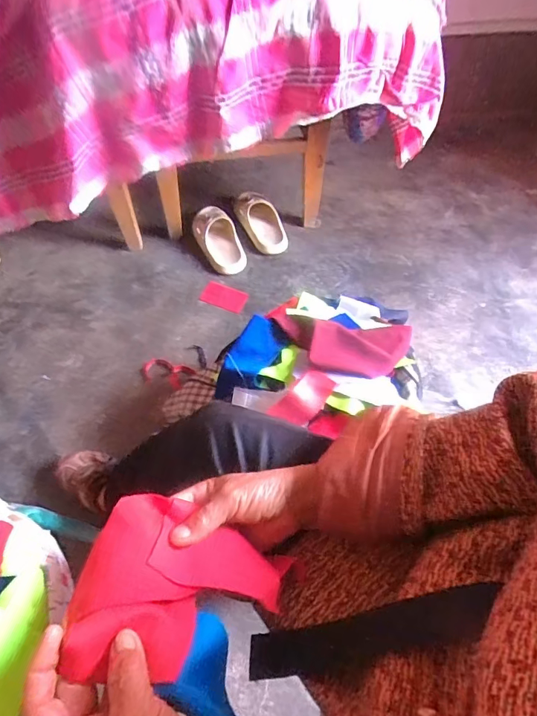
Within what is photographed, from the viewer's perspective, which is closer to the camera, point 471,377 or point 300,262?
point 471,377

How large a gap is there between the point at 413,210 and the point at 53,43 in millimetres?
863

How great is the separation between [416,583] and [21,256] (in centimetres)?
112.0

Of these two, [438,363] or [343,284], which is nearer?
[438,363]

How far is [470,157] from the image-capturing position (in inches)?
52.75

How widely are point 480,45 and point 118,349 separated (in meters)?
1.380

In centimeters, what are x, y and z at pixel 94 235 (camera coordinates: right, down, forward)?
(-43.6, -30.7, 115.0)

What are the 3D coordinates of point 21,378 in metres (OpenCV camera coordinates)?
(-0.496, 0.042, 0.922)

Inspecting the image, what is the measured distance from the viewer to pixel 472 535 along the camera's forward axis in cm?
32.3

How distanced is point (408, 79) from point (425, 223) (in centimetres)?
43.0

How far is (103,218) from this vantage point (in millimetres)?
1137

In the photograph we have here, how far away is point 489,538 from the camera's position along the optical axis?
31.6 cm

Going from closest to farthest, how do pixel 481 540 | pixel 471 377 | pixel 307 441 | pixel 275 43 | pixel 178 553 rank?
pixel 481 540 → pixel 178 553 → pixel 307 441 → pixel 275 43 → pixel 471 377

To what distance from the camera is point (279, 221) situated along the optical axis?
1.130 meters

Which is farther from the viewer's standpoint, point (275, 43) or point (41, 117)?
point (41, 117)

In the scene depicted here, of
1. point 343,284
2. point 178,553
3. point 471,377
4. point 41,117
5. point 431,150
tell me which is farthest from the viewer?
point 431,150

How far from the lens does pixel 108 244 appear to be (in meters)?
1.153

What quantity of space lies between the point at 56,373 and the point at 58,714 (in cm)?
76.0

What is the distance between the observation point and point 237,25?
2.224 ft

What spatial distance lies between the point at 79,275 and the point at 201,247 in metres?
0.294

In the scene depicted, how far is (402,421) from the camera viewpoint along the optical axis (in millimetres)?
401

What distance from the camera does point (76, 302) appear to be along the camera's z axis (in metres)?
1.042

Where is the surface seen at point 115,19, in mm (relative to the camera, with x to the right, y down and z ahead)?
(-225, -499, 678)
